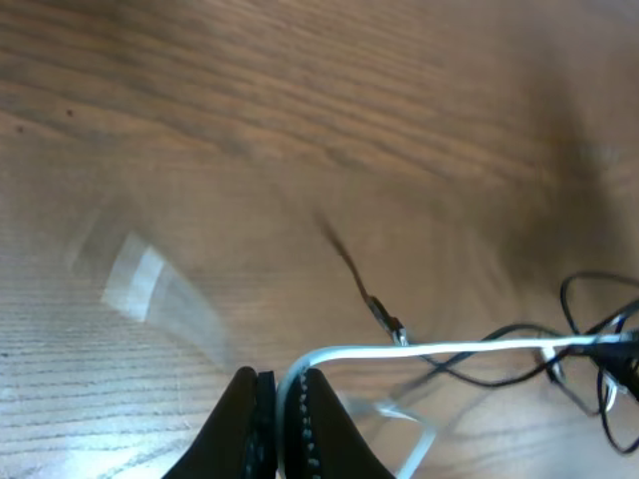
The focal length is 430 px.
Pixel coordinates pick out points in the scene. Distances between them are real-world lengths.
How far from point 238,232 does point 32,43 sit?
15.5cm

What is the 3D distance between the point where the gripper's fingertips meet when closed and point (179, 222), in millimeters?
187

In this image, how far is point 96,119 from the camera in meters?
0.232

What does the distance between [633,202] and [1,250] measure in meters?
0.632

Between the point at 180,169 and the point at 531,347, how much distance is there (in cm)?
38.7

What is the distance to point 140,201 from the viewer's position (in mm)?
247

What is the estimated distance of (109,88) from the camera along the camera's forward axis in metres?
0.235

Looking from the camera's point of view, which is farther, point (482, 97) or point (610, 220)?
point (610, 220)

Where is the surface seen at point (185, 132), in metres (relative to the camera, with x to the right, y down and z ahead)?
(-0.082, -0.066, 0.259)

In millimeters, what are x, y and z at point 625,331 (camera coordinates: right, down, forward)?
(359, 109, 539)

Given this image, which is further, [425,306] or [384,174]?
[425,306]

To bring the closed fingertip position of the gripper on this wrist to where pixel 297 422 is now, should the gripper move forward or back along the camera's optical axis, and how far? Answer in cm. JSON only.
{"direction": "back", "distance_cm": 1.7}

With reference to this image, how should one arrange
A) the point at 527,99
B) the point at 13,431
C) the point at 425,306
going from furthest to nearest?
1. the point at 527,99
2. the point at 425,306
3. the point at 13,431

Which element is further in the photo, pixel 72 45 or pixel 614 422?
pixel 614 422

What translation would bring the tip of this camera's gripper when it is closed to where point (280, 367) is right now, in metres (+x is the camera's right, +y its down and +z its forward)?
(-0.019, 0.056, 0.208)

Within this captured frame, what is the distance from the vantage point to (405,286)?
0.360 m

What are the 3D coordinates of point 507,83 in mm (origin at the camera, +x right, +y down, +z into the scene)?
(173, -145, 414)

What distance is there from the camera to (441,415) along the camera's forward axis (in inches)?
15.38

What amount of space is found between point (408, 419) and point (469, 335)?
95 millimetres

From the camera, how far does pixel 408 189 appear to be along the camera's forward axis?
0.356 metres

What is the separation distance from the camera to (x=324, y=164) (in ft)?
1.026

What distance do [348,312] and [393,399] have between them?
90 mm

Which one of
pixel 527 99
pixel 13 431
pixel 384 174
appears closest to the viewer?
pixel 13 431

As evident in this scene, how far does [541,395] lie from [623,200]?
25.0cm

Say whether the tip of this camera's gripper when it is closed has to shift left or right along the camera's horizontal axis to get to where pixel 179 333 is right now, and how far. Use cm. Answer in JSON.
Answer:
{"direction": "left", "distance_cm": 7.8}

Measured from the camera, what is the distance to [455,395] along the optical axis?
39.9 centimetres

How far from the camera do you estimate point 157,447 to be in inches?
10.23
